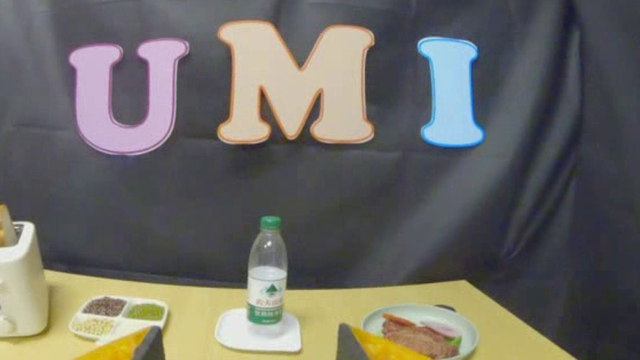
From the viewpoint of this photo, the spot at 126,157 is 74.4 centimetres away.
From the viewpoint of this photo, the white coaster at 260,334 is 56.7 centimetres away.
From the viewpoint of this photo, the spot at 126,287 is 68.6 centimetres away.
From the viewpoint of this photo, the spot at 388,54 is 80.9 centimetres away.
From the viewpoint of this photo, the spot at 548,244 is 89.8 centimetres away.
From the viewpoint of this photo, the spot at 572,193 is 88.3 centimetres away.
